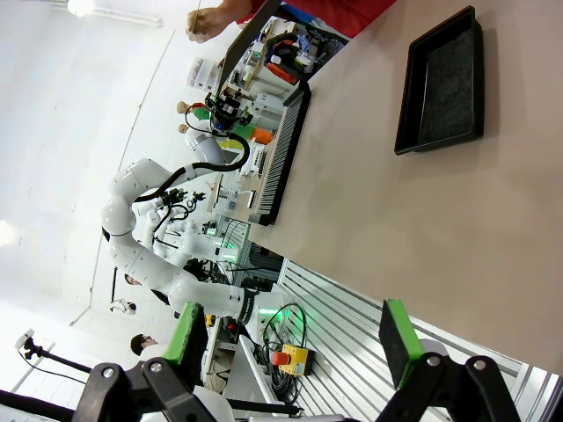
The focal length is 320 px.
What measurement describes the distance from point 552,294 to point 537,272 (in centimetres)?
2.4

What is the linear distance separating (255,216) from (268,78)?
164.03 inches

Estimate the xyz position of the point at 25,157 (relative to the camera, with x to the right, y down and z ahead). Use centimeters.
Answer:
(-450.2, -106.8, 414.8)

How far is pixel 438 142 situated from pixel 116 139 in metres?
5.44

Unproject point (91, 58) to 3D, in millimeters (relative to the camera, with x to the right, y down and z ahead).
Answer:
(-3368, -2803, 4307)

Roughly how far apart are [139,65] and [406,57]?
5.47 m

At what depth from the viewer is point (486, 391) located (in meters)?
0.07

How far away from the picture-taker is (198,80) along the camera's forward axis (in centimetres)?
494.4

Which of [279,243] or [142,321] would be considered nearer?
[279,243]

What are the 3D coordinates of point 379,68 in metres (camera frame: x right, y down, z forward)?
(0.188, -0.297, 0.556)

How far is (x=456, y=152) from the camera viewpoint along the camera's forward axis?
323 mm

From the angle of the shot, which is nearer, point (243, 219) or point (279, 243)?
point (279, 243)

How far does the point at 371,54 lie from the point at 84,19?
612.5 centimetres

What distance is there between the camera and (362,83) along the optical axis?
0.62 meters

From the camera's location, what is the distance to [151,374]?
89mm

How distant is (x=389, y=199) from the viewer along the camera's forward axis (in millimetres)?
434

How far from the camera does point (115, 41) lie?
439.9 cm

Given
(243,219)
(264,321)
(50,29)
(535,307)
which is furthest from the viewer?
(50,29)

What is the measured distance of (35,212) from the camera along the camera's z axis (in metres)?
4.34

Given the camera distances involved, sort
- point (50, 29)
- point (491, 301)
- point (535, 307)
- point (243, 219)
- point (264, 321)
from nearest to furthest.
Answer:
point (535, 307) → point (491, 301) → point (264, 321) → point (243, 219) → point (50, 29)

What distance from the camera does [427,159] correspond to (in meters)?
0.37

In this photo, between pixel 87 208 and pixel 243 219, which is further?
pixel 87 208

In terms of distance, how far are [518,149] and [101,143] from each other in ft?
18.42
